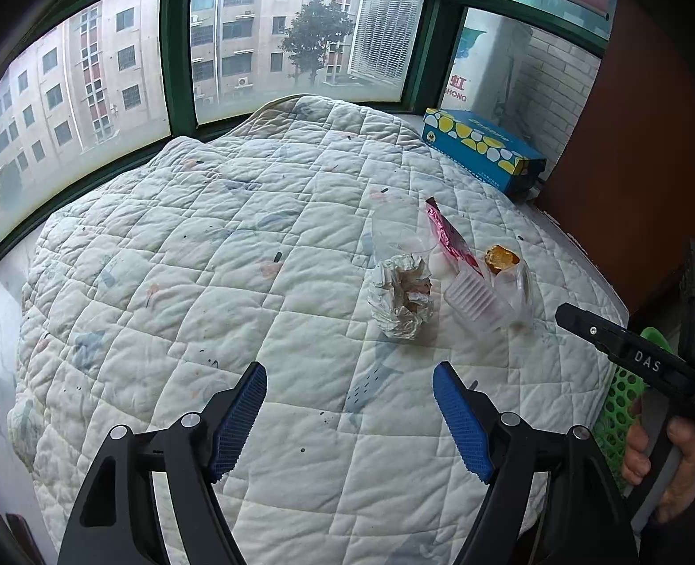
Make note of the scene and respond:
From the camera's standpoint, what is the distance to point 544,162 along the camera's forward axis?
40.8cm

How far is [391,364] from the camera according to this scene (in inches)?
8.25

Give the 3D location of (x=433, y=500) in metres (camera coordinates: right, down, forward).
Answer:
(0.062, 0.155, 0.142)

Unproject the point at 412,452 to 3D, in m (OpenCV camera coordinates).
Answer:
(0.048, 0.123, 0.167)

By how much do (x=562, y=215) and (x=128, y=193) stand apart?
2.476ft

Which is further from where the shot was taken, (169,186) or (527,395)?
(169,186)

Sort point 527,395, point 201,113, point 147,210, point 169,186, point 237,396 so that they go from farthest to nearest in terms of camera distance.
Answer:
point 201,113, point 169,186, point 147,210, point 527,395, point 237,396

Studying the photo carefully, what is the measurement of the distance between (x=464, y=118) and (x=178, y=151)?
540 millimetres

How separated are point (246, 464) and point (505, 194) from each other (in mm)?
522

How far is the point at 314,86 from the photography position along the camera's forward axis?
524 millimetres

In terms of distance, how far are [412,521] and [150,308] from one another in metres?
0.285

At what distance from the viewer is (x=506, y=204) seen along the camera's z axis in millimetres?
389

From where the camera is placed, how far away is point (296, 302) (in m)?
0.236

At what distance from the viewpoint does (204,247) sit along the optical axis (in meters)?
0.264

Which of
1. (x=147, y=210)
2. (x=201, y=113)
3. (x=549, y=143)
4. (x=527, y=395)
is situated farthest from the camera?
(x=549, y=143)

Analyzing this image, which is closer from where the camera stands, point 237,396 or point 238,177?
point 237,396

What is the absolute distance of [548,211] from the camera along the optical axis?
1.340 ft

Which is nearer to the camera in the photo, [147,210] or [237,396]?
[237,396]

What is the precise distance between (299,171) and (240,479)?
374mm

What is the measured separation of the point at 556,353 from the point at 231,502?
0.334m

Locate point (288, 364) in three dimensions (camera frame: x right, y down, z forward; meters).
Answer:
(-0.046, 0.063, 0.201)

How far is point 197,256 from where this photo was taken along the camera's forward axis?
255mm

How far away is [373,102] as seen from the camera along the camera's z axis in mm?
634
